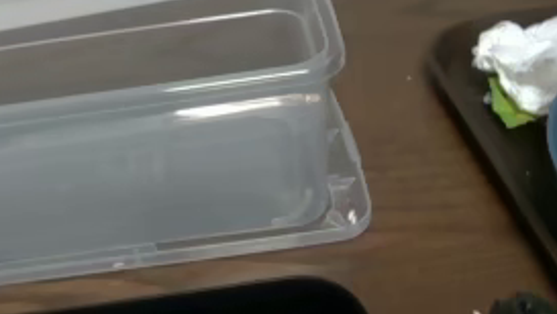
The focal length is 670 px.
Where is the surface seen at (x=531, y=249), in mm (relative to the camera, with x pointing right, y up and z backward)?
(114, -41, -324)

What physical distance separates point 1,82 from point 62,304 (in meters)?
0.157

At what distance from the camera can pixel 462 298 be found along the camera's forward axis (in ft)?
1.001

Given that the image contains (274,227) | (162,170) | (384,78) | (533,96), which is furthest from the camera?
(384,78)

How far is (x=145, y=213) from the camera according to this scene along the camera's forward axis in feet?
1.077

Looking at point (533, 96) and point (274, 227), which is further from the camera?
point (533, 96)

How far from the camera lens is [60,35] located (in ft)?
1.260

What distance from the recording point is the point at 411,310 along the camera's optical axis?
0.302 meters

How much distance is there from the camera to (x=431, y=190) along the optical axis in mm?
361

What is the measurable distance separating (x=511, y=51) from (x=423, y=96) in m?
0.057

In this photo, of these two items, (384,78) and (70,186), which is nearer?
(70,186)

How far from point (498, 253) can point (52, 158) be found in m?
0.209

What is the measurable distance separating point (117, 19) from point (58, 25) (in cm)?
3.6

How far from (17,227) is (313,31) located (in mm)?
178

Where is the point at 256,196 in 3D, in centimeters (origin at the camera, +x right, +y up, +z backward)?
(-1.2, -1.9, -33.0)

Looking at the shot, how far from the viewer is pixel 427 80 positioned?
0.446 meters

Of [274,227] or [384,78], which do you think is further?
[384,78]

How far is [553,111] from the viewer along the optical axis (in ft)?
1.036

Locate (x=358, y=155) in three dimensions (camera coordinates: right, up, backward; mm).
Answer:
(43, 1, -378)

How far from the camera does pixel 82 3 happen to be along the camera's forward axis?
37.2cm

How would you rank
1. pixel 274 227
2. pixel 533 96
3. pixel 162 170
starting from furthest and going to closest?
1. pixel 533 96
2. pixel 274 227
3. pixel 162 170

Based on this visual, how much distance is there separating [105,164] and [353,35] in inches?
10.32

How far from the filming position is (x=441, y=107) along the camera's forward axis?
1.375 feet
